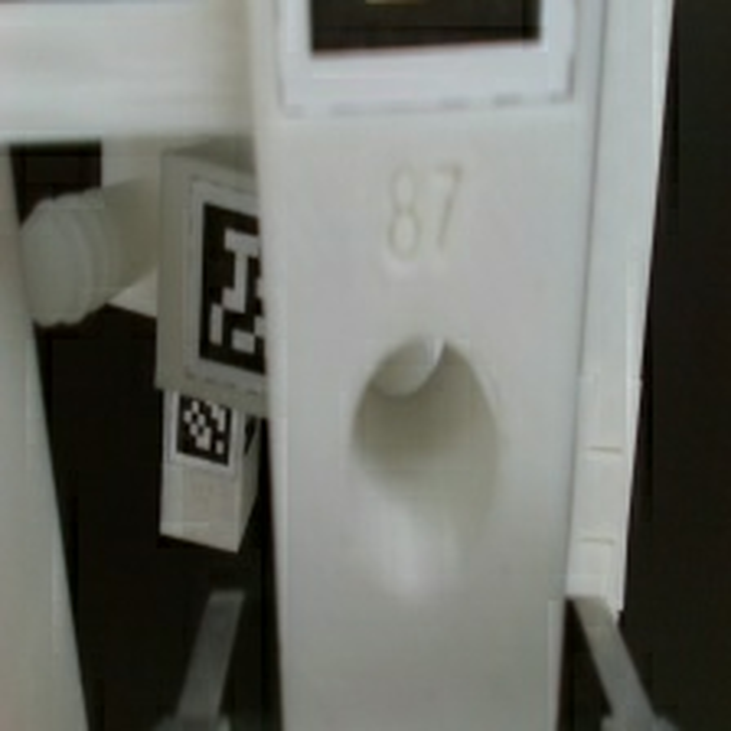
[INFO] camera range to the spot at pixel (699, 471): 21 centimeters
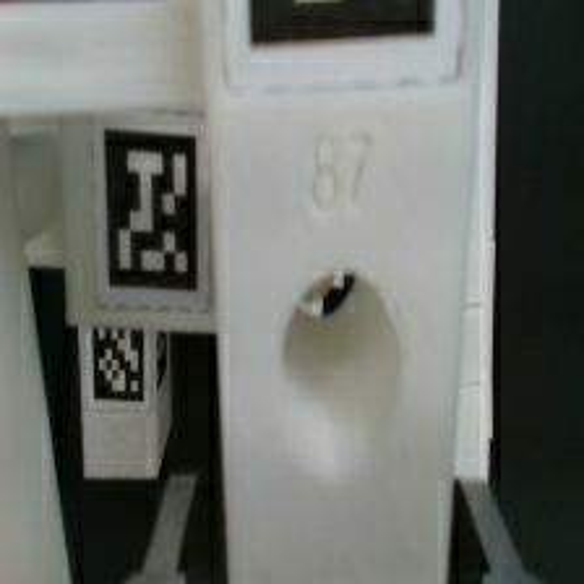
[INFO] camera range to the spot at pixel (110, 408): 17 centimeters
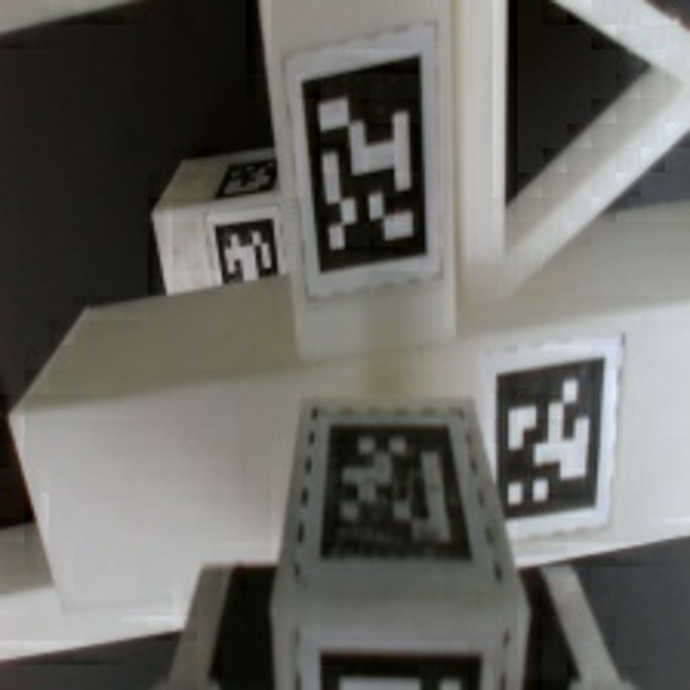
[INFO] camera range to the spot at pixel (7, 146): 19 centimeters
